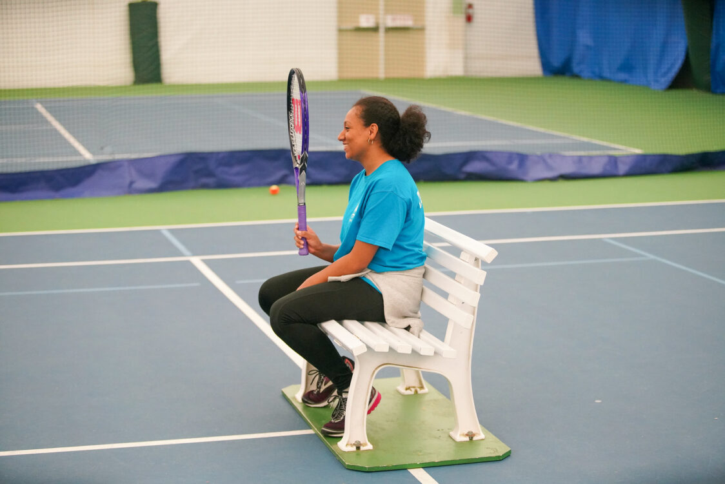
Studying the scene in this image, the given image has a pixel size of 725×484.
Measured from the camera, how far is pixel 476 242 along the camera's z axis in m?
4.11

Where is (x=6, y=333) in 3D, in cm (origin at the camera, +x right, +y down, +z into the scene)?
(-218, 56, 547)

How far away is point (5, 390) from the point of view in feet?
15.1

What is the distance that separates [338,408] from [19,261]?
4.11m

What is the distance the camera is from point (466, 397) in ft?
13.1

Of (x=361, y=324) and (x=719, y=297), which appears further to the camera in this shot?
(x=719, y=297)

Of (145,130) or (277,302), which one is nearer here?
(277,302)

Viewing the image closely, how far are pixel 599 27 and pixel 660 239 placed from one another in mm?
15923

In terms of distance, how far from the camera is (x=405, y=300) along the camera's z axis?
4059 mm

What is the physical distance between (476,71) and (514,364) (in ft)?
66.8

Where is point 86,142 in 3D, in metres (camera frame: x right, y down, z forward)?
(-4.18, -1.50, 13.52)

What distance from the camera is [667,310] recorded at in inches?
233

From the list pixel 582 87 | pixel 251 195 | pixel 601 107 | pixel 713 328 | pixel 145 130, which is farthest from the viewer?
pixel 582 87

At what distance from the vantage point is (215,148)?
12945mm

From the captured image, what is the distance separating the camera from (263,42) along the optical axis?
74.4ft

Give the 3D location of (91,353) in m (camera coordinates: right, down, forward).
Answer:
(-1.56, 0.65, 5.14)

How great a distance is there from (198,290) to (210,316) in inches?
23.6

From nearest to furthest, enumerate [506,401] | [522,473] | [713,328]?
1. [522,473]
2. [506,401]
3. [713,328]

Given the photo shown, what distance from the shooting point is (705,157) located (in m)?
11.2

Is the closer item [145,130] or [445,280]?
[445,280]

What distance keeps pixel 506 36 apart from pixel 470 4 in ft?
4.56

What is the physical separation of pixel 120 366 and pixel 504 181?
21.8ft

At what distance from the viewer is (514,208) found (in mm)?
9195
